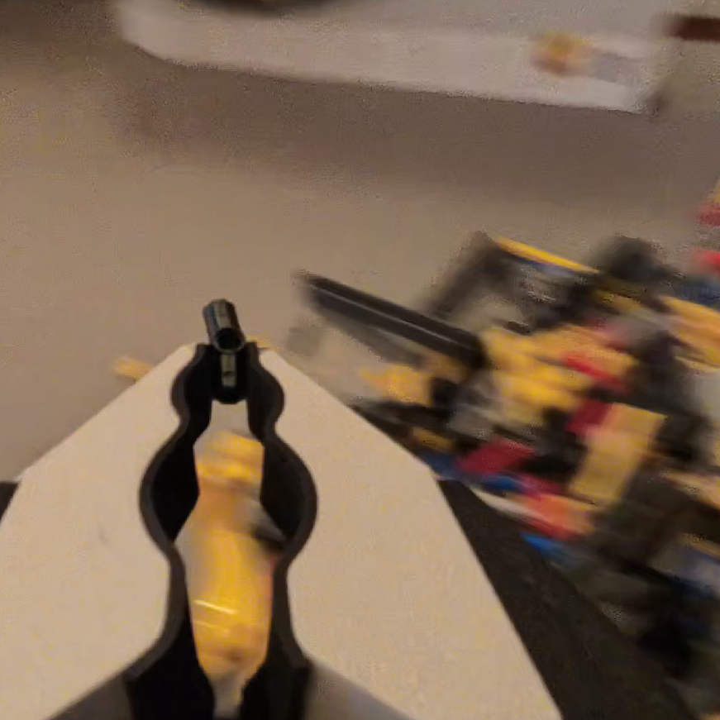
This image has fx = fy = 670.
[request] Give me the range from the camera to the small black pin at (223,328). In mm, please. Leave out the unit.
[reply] 145
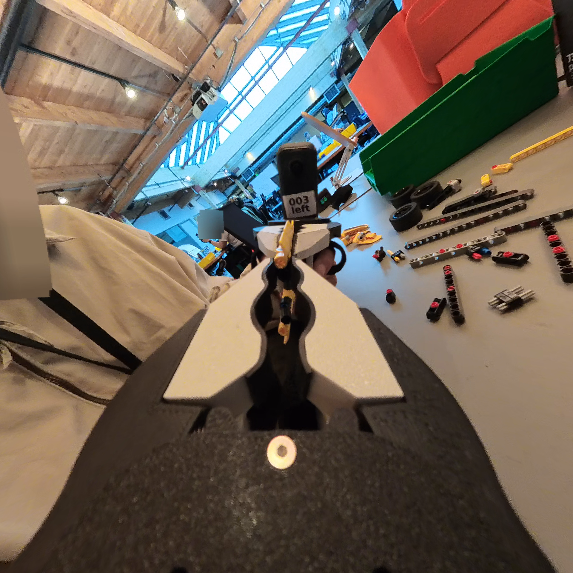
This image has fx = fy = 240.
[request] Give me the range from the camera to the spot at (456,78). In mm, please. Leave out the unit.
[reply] 515
